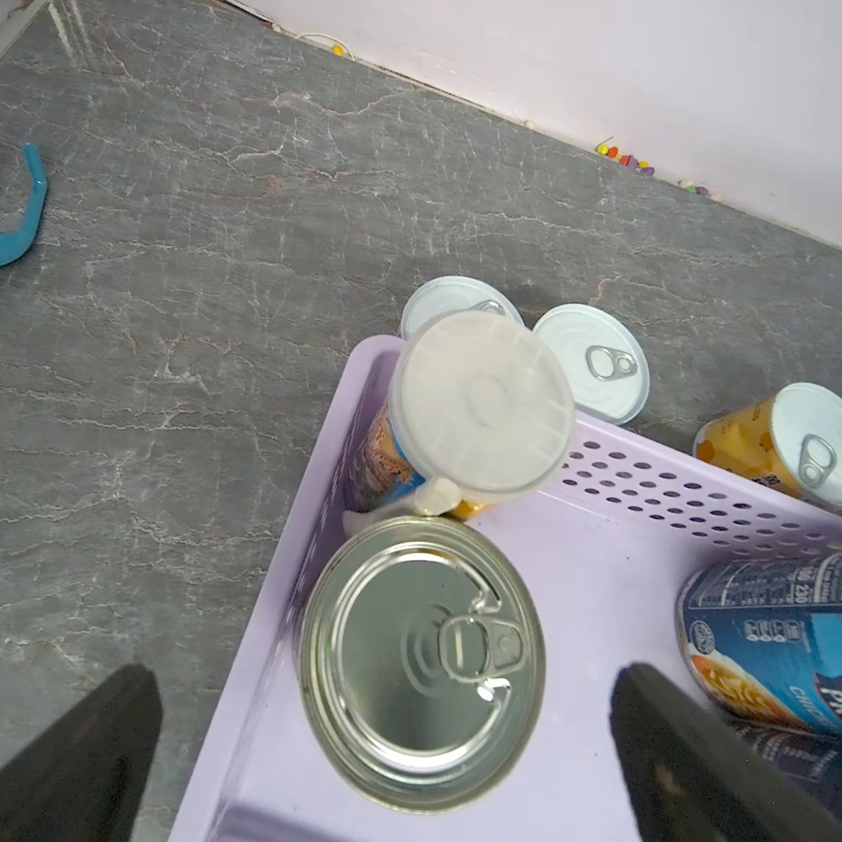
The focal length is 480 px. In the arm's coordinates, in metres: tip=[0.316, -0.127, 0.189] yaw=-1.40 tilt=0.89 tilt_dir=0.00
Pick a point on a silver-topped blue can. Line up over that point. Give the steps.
Silver-topped blue can: at (423, 661)
Going straight down, the gripper lands at: (340, 670)
Offset right in the image ~ 0.026 m
Offset up in the image ~ 0.002 m
Image right, in the arm's axes = (cos(yaw), sin(yaw)) = (cos(-1.40), sin(-1.40)) = (0.170, -0.985)
Image up, in the arm's axes = (-sin(yaw), cos(yaw)) = (0.985, 0.170)
Move = offset right * image right + offset up * image up = 0.026 * (0.170, -0.985) + 0.002 * (0.985, 0.170) = (0.006, -0.025) m
Target = tip + move = (0.316, -0.127) + (0.006, -0.025) = (0.322, -0.152) m
Distance to move = sqrt(0.006**2 + (-0.025)**2) = 0.026 m
Lined up to begin with (within 0.02 m)? 0.026 >= 0.02, so no
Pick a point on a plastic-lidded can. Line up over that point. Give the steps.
Plastic-lidded can: at (481, 412)
Going straight down, the gripper lands at: (340, 670)
Offset right in the image ~ 0.042 m
Offset up in the image ~ 0.073 m
Image right, in the arm's axes = (cos(yaw), sin(yaw)) = (cos(-1.40), sin(-1.40)) = (0.170, -0.985)
Image up, in the arm's axes = (-sin(yaw), cos(yaw)) = (0.985, 0.170)
Move = offset right * image right + offset up * image up = 0.042 * (0.170, -0.985) + 0.073 * (0.985, 0.170) = (0.079, -0.029) m
Target = tip + move = (0.316, -0.127) + (0.079, -0.029) = (0.395, -0.156) m
Distance to move = sqrt(0.079**2 + (-0.029)**2) = 0.084 m
Lined up to begin with (within 0.02 m)? 0.084 >= 0.02, so no
